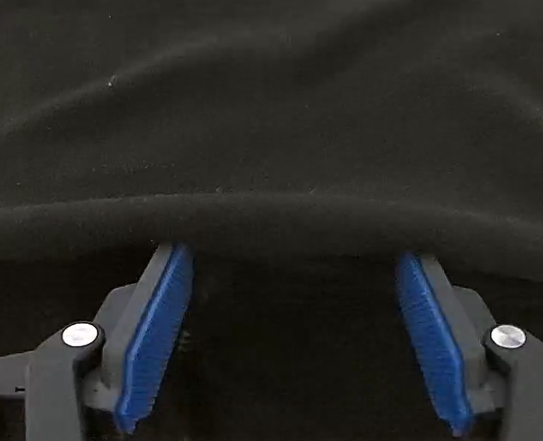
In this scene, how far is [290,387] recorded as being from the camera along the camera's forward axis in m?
0.146

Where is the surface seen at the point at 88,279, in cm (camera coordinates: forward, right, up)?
(15.3, -6.4, -2.3)

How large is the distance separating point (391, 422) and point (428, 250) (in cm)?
6.5

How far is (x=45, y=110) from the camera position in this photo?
17.0cm

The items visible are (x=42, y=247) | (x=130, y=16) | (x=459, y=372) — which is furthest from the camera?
(x=130, y=16)

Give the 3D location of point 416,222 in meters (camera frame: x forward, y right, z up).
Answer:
(0.113, 0.037, -0.001)

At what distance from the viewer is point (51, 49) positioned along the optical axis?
191mm

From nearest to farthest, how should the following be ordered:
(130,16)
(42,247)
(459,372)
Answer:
(459,372)
(42,247)
(130,16)

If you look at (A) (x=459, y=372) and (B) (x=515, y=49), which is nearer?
(A) (x=459, y=372)

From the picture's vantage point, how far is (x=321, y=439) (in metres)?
0.140

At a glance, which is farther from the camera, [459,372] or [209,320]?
[209,320]

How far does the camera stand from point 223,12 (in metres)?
0.181

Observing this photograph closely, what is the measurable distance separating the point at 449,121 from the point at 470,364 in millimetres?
96

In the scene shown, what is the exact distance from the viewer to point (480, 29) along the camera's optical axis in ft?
0.507

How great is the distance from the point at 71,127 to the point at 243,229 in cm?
9.5

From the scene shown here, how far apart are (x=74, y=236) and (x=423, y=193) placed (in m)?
0.105

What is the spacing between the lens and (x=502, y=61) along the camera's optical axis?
0.149 m

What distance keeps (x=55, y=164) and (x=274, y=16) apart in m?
0.106

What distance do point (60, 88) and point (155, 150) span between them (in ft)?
0.207

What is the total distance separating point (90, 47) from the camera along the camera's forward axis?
0.614ft

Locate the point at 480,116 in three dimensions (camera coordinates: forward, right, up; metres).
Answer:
(0.142, 0.071, 0.034)

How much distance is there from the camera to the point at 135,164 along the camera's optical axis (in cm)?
15.7

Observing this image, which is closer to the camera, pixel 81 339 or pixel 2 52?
pixel 81 339
